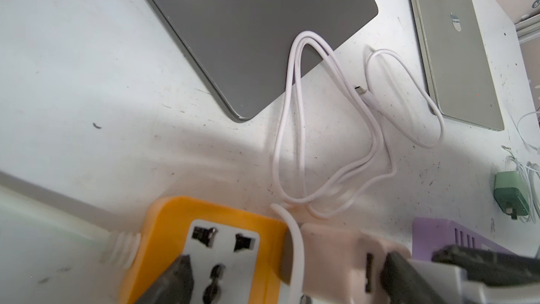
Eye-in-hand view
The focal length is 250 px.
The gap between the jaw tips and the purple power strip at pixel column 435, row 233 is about 18.4 centimeters.
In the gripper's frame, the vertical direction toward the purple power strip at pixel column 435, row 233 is down.
